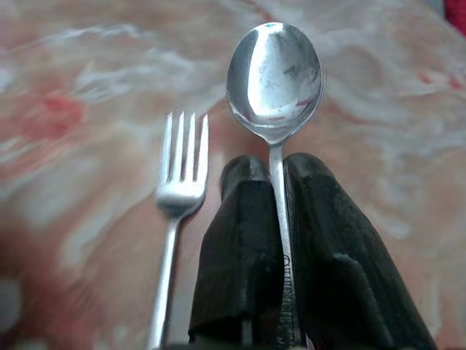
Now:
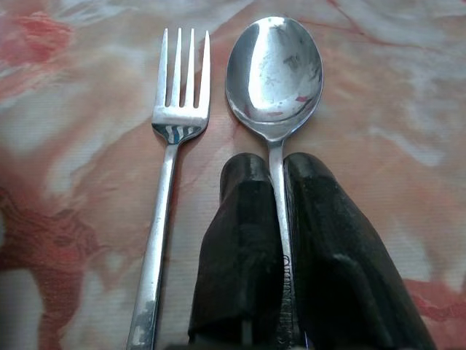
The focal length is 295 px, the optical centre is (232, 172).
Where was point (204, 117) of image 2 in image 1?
[201, 193]
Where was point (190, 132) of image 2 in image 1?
[189, 207]
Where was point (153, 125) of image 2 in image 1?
[157, 199]
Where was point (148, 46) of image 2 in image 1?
[152, 123]
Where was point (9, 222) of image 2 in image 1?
[26, 294]
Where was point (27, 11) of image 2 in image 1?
[47, 90]
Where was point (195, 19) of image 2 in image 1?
[194, 98]
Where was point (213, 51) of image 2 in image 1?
[211, 128]
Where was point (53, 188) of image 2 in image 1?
[67, 261]
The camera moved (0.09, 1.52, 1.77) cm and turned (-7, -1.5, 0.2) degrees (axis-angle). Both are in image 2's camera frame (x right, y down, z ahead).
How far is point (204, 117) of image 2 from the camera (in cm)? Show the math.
In image 1: (201, 193)
Lens distortion: small
Corrected for the turn = (201, 193) rotated by (7, 1.5, -0.2) degrees = (209, 157)
Parallax in y = 157 - 117 = 40 px
Pixels from centre = 157 - 172 = -15 px
Depth = (focal length * move down - pixels from centre * move ahead) / parallax = (295 * 1.52 - (-15) * 1.77) / 40 = (448.4 - (-26.55)) / 40 = 474.95 / 40 = 11.9 cm
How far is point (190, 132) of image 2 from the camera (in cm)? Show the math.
In image 1: (189, 207)
Lens distortion: small
Corrected for the turn = (189, 207) rotated by (7, 1.5, -0.2) degrees = (197, 171)
Parallax in y = 171 - 132 = 39 px
Pixels from centre = 171 - 172 = -1 px
Depth = (focal length * move down - pixels from centre * move ahead) / parallax = (295 * 1.52 - (-1) * 1.77) / 39 = (448.4 - (-1.77)) / 39 = 450.17 / 39 = 11.5 cm
